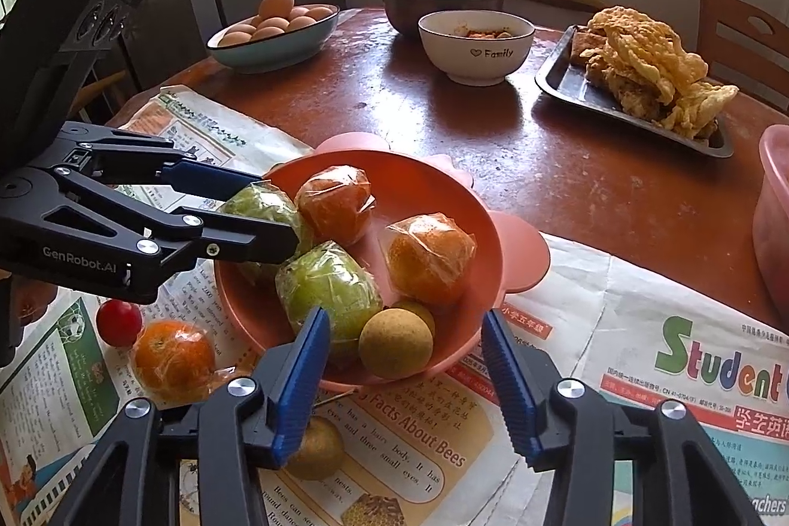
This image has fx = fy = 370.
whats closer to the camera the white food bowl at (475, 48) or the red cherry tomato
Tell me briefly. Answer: Pretty sure it's the red cherry tomato.
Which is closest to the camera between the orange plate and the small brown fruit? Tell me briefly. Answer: The small brown fruit is the nearer one.
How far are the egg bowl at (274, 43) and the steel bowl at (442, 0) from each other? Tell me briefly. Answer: 19.9 cm or so.
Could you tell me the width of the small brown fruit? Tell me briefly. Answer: 2.6 cm, roughly.
